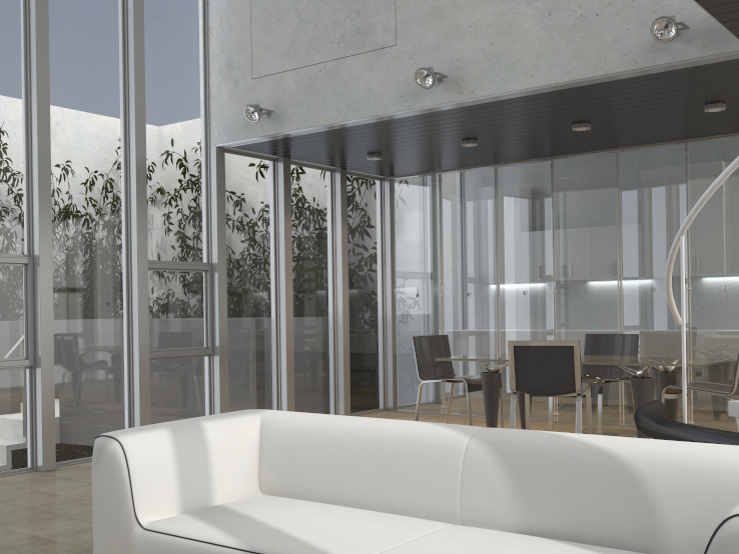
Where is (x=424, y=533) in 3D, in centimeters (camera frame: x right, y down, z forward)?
(19, 90, 309)

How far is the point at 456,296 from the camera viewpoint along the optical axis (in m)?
9.74

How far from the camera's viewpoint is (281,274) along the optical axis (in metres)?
8.82

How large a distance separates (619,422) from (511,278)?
1839mm

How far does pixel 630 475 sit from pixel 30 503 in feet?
13.0

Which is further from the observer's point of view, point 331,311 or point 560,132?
point 331,311

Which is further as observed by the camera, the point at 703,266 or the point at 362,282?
the point at 362,282

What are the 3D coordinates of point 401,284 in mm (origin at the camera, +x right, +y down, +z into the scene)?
(362, 88, 10220)

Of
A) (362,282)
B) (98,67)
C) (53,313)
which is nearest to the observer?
(53,313)

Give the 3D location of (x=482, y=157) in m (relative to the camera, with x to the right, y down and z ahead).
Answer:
(1.13, -1.20, 9.04)

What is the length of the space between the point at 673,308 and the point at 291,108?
13.8 feet

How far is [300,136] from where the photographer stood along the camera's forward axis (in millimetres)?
7773

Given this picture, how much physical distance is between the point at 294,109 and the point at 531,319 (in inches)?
134

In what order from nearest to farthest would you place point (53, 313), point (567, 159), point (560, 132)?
point (53, 313) → point (560, 132) → point (567, 159)

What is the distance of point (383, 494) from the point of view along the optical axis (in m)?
3.47

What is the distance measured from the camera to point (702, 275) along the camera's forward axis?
26.9 feet

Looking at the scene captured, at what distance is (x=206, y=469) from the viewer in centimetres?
365

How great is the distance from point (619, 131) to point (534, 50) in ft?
6.32

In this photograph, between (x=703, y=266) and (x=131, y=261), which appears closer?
(x=131, y=261)

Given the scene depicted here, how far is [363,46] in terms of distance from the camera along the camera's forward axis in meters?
7.12

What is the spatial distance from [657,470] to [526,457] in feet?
1.53

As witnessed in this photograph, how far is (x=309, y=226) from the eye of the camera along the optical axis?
9.30 meters

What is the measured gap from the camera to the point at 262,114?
299 inches
